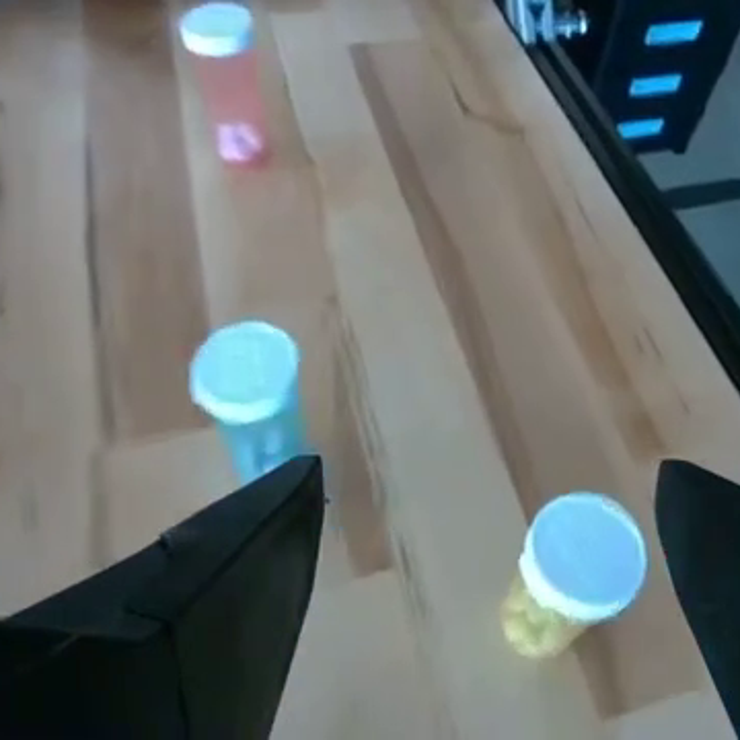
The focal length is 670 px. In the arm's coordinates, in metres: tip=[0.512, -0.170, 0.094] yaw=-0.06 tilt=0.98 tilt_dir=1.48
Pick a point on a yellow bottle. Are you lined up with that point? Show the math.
Yellow bottle: at (574, 574)
Going straight down, the gripper lands at: (463, 650)
Error right in the picture ≈ 0.020 m
Error up in the picture ≈ 0.001 m
Picture right, in the arm's axes = (cos(yaw), sin(yaw)) = (cos(-0.06), sin(-0.06)) = (0.998, -0.060)
Picture up, in the arm's axes = (-sin(yaw), cos(yaw)) = (0.060, 0.998)
Move = error right × picture right + error up × picture up = 0.020 × (0.998, -0.060) + 0.001 × (0.060, 0.998) = (0.020, 0.000) m
New position = tip + move = (0.512, -0.170) + (0.020, 0.000) = (0.532, -0.170) m
Length of the move = √(0.020² + 0.000²) = 0.02000 m
Lined up (within 0.02 m)? 0.02000 ≥ 0.02, so no
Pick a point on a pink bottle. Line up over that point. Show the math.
Pink bottle: at (225, 83)
Going straight down, the gripper lands at: (463, 650)
Error right in the picture ≈ -0.096 m
Error up in the picture ≈ 0.204 m
Picture right, in the arm's axes = (cos(yaw), sin(yaw)) = (cos(-0.06), sin(-0.06)) = (0.998, -0.060)
Picture up, in the arm's axes = (-sin(yaw), cos(yaw)) = (0.060, 0.998)
Move = error right × picture right + error up × picture up = -0.096 × (0.998, -0.060) + 0.204 × (0.060, 0.998) = (-0.084, 0.209) m
New position = tip + move = (0.512, -0.170) + (-0.084, 0.209) = (0.428, 0.039) m
Length of the move = √((-0.084)² + 0.209²) = 0.225 m
Lined up already (within 0.02 m)? 0.225 ≥ 0.02, so no
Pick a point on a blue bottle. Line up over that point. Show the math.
Blue bottle: at (247, 391)
Going straight down, the gripper lands at: (463, 650)
Error right in the picture ≈ -0.058 m
Error up in the picture ≈ 0.046 m
Picture right, in the arm's axes = (cos(yaw), sin(yaw)) = (cos(-0.06), sin(-0.06)) = (0.998, -0.060)
Picture up, in the arm's axes = (-sin(yaw), cos(yaw)) = (0.060, 0.998)
Move = error right × picture right + error up × picture up = -0.058 × (0.998, -0.060) + 0.046 × (0.060, 0.998) = (-0.055, 0.049) m
New position = tip + move = (0.512, -0.170) + (-0.055, 0.049) = (0.457, -0.121) m
Length of the move = √((-0.055)² + 0.049²) = 0.074 m
Lined up already (within 0.02 m)? 0.074 ≥ 0.02, so no
